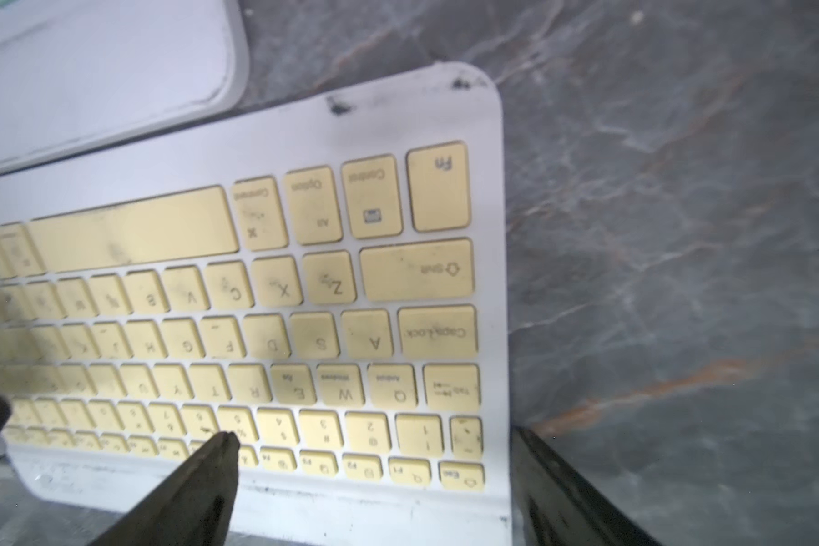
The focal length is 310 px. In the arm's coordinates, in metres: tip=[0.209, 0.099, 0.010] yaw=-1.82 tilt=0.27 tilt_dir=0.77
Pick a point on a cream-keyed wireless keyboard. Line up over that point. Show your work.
Cream-keyed wireless keyboard: pixel (250, 275)
Where the gripper would land: (378, 437)
Gap right in the picture ≈ -0.038 m
Gap up in the picture ≈ 0.049 m
Picture right, in the arm's axes = (cos(yaw), sin(yaw)) = (cos(-1.82), sin(-1.82)) = (-0.247, -0.969)
Picture up, in the arm's axes = (-sin(yaw), cos(yaw)) = (0.969, -0.247)
Move = gap right · picture right + gap up · picture up = -0.038 · (-0.247, -0.969) + 0.049 · (0.969, -0.247) = (0.057, 0.025) m
Goal = tip + move = (0.209, 0.099) + (0.057, 0.025) = (0.266, 0.124) m
Distance to move = √(0.057² + 0.025²) = 0.062 m
Lined up already (within 0.02 m)? 0.062 ≥ 0.02, so no
